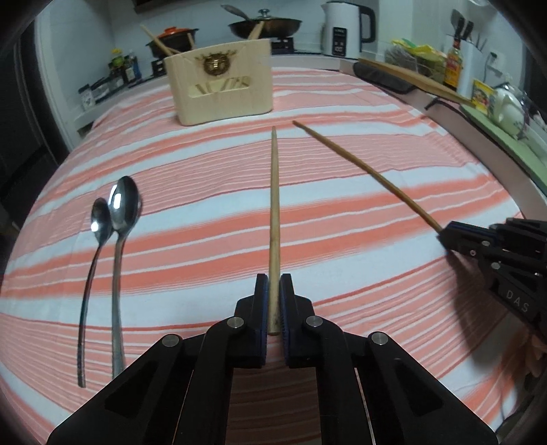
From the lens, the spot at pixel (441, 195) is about 17.0 centimetres away.
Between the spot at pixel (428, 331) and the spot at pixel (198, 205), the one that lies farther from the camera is the spot at pixel (198, 205).
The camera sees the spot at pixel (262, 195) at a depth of 17.7 centimetres.
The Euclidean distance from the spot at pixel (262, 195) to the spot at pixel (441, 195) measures 19.0 centimetres.
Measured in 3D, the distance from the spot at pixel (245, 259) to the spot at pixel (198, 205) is 7.1 centimetres.
